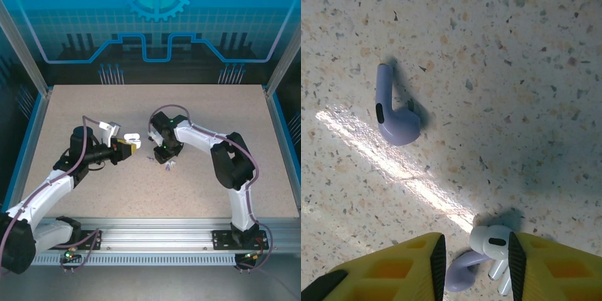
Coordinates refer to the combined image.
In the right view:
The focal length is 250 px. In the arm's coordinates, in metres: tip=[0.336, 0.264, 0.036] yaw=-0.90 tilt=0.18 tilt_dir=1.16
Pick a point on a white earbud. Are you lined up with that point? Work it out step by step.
White earbud: pixel (491, 241)
Spot straight below the gripper: (481, 209)
Gap right in the picture ≈ 0.005 m
Gap up in the picture ≈ -0.010 m
Picture right, in the arm's axes = (cos(yaw), sin(yaw)) = (cos(-0.90), sin(-0.90)) = (0.622, -0.783)
Picture up, in the arm's axes = (-sin(yaw), cos(yaw)) = (0.783, 0.622)
Move = gap right × picture right + gap up × picture up = 0.005 × (0.622, -0.783) + (-0.010) × (0.783, 0.622) = (-0.005, -0.010) m
Target = tip + move = (0.336, 0.264) + (-0.005, -0.010) = (0.331, 0.254) m
Length of the move = √((-0.005)² + (-0.010)²) = 0.011 m
Lined up (within 0.02 m)? 0.011 < 0.02, so yes
